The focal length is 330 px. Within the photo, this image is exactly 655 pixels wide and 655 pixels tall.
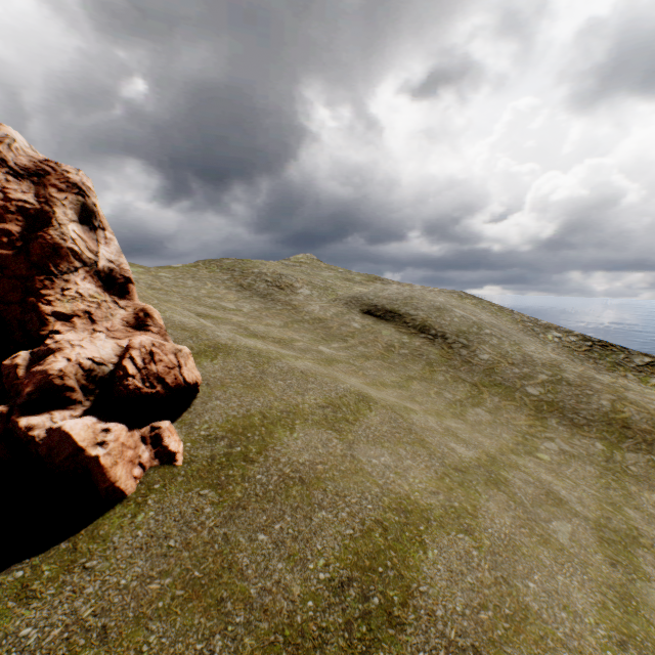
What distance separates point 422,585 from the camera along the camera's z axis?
4527mm

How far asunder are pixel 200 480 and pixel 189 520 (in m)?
0.65

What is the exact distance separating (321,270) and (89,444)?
50.9 m

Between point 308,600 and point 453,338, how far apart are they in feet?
73.4

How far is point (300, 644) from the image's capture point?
12.5 feet

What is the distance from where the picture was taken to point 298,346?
61.3 ft

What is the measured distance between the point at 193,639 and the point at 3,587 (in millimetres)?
2219

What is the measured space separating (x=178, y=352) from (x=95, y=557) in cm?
348

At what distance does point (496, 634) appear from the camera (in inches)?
169

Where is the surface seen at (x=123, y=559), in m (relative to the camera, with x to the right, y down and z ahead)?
(-2.59, 2.94, 4.16)

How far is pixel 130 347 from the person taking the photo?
5.88 metres

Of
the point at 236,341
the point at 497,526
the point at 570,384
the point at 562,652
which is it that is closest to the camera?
the point at 562,652

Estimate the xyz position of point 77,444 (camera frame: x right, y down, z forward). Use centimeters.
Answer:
(-345, 161, 451)

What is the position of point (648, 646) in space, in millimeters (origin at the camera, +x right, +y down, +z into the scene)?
(5059, 5027, 5164)

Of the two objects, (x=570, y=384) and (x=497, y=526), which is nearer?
(x=497, y=526)

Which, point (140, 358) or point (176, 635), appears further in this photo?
point (140, 358)

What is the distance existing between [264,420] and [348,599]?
3.49 meters

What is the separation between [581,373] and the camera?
2180 centimetres

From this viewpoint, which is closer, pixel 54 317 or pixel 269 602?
pixel 269 602

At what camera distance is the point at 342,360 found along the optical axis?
1867cm

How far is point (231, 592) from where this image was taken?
408cm

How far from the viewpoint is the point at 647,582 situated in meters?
7.22

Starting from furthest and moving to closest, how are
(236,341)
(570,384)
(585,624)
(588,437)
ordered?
(570,384) → (588,437) → (236,341) → (585,624)
